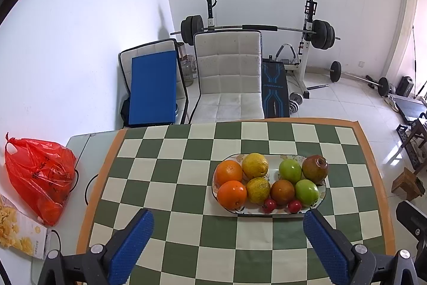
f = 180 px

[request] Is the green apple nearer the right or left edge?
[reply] right
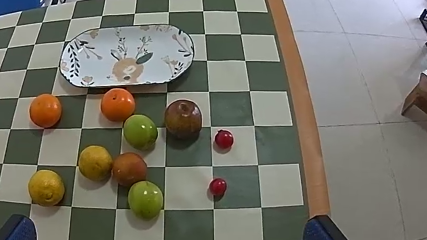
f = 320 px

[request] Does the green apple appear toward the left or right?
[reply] left
